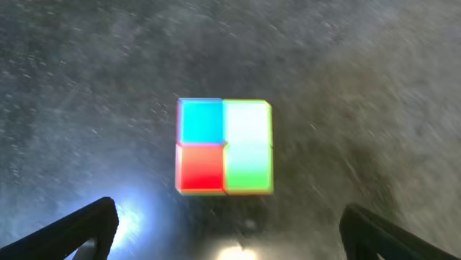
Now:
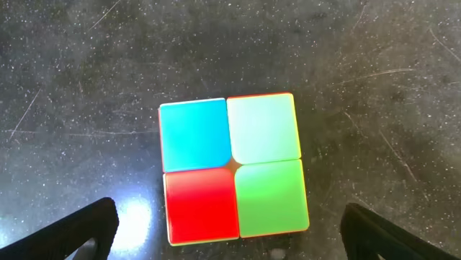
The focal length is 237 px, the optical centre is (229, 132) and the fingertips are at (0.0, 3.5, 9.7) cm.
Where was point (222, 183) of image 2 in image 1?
[216, 154]
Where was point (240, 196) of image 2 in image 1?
[227, 164]
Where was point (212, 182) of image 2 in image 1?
[210, 153]
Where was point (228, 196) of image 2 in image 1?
[219, 163]
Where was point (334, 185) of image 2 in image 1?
[298, 177]
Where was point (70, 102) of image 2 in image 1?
[104, 94]
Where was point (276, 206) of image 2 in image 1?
[251, 174]
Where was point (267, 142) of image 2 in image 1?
[249, 132]
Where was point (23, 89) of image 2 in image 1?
[68, 80]
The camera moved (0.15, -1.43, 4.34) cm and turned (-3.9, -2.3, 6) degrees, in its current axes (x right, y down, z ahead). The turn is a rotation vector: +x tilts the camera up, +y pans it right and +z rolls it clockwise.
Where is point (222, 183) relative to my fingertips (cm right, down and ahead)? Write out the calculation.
Same point in image 1: (216, 154)
Lens distortion: small
Without the rotation = (216, 154) rotated by (3.9, 2.3, -6) degrees = (227, 139)
Parallax in y = 139 - 183 = -44 px
Pixels from centre = 139 - 132 = 7 px
Depth = (focal length * move down - pixels from centre * move ahead) / parallax = (237 * (-1.43) - 7 * 4.34) / (-44) = (-338.91 - 30.38) / (-44) = -369.29 / (-44) = 8.4 cm
Right of the camera = (x - centre x) * depth / focal length = (222 - 229) * 8.4 / 237 = -0.2 cm
Down from the camera = (y - centre y) * depth / focal length = (183 - 132) * 8.4 / 237 = 1.8 cm
From the fingertips = (right, down, depth) - fingertips = (-0.2, 1.8, 8.4) - (0.0, 3.5, 9.7) = (-0.2, -1.7, -1.3) cm
Between the fingers? no
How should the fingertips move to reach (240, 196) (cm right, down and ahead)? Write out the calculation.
Same point in image 1: (227, 164)
Lens distortion: small
Without the rotation = (227, 164) rotated by (3.9, 2.3, -6) degrees = (239, 147)
Parallax in y = 147 - 196 = -49 px
Pixels from centre = 147 - 132 = 15 px
Depth = (focal length * move down - pixels from centre * move ahead) / parallax = (237 * (-1.43) - 15 * 4.34) / (-49) = (-338.91 - 65.1) / (-49) = -404.01 / (-49) = 8.2 cm
Right of the camera = (x - centre x) * depth / focal length = (240 - 229) * 8.2 / 237 = 0.4 cm
Down from the camera = (y - centre y) * depth / focal length = (196 - 132) * 8.2 / 237 = 2.2 cm
From the fingertips = (right, down, depth) - fingertips = (0.4, 2.2, 8.2) - (0.0, 3.5, 9.7) = (0.4, -1.3, -1.5) cm
Between the fingers? maybe
